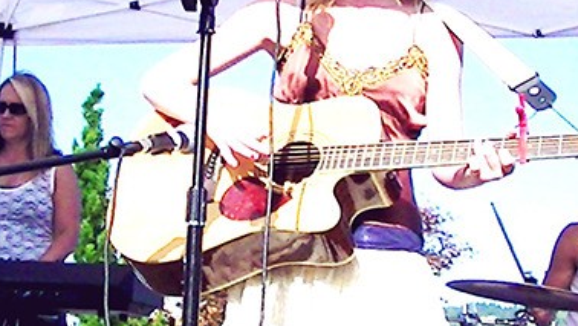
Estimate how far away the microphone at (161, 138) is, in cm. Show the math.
Edge pixels: (135, 141), (192, 137)
Actual size across the line of sight ≈ 13.6 cm
Size in pixels = √((192 − 135)² + (141 − 137)²) = 57 px
Focal length ≈ 1240 px
Distance = focal length × actual size ÷ size in pixels = 1240 × 13.6 ÷ 57 = 295.9 cm
